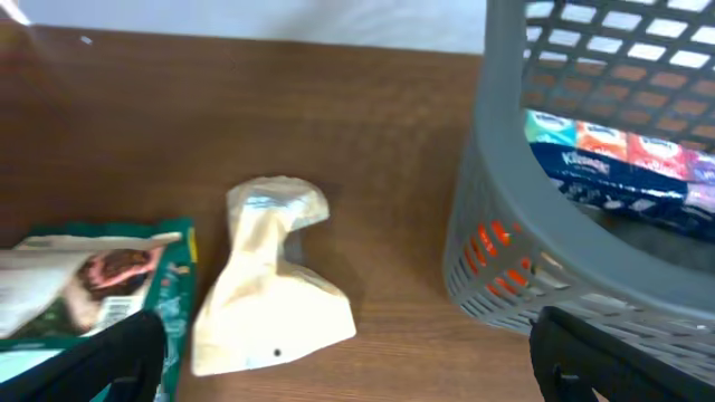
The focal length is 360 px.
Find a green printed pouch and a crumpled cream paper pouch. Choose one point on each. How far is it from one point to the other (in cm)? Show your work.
Green printed pouch: pixel (101, 278), depth ≈ 31.6 cm
Crumpled cream paper pouch: pixel (274, 296), depth ≈ 32.9 cm
Gap in the image plane ≈ 15.1 cm
Depth gap = 32.9 - 31.6 = 1.3 cm
Straight-line distance = √(gap in the image plane² + depth gap²) = √(15.1² + 1.3²) = 15.2 cm
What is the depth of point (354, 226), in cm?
42.0
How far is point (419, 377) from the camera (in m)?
0.35
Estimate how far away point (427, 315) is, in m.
0.38
